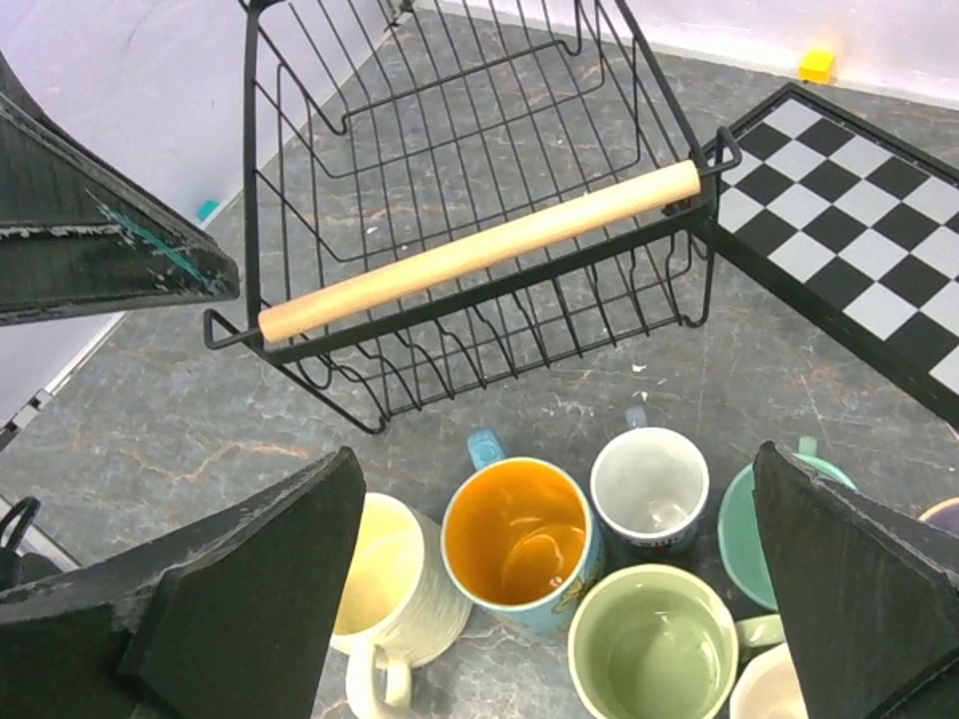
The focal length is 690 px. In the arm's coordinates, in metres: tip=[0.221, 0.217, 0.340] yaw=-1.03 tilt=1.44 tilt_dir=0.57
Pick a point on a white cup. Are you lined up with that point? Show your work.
White cup: pixel (404, 607)
Going straight down, the gripper lands at: (673, 685)
Error right in the picture ≈ -0.145 m
Error up in the picture ≈ 0.035 m
Picture right, in the arm's axes = (cos(yaw), sin(yaw)) = (cos(-1.03), sin(-1.03)) = (0.515, -0.857)
Picture up, in the arm's axes = (-sin(yaw), cos(yaw)) = (0.857, 0.515)
Move = error right * picture right + error up * picture up = -0.145 * (0.515, -0.857) + 0.035 * (0.857, 0.515) = (-0.045, 0.142) m
Target = tip + move = (0.221, 0.217) + (-0.045, 0.142) = (0.176, 0.359) m
Length of the move = sqrt((-0.045)^2 + 0.142^2) = 0.149 m
Lined up (within 0.02 m)? 0.149 >= 0.02, so no
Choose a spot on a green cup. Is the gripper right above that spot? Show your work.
Green cup: pixel (658, 641)
Going straight down, the gripper lands at: (673, 685)
Error right in the picture ≈ -0.007 m
Error up in the picture ≈ 0.025 m
Picture right, in the arm's axes = (cos(yaw), sin(yaw)) = (cos(-1.03), sin(-1.03)) = (0.515, -0.857)
Picture up, in the arm's axes = (-sin(yaw), cos(yaw)) = (0.857, 0.515)
Move = error right * picture right + error up * picture up = -0.007 * (0.515, -0.857) + 0.025 * (0.857, 0.515) = (0.018, 0.019) m
Target = tip + move = (0.221, 0.217) + (0.018, 0.019) = (0.239, 0.236) m
Length of the move = sqrt(0.018^2 + 0.019^2) = 0.026 m
Lined up (within 0.02 m)? 0.026 >= 0.02, so no
